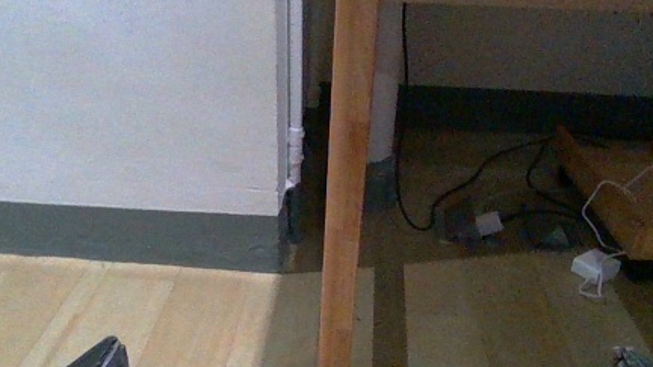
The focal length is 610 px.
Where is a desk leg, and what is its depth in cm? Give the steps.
Location: (345, 233)
Edge pixels: (329, 133), (368, 136)
Size in pixels = √((368 − 329)² + (136 − 133)²) = 39 px
Real size ≈ 3.7 cm
Distance from the camera = focal length × real size / size in pixels = 610 × 3.7 / 39 = 57.9 cm
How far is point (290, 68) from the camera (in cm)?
85.5
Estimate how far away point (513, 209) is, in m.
1.241
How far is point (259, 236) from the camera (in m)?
0.957
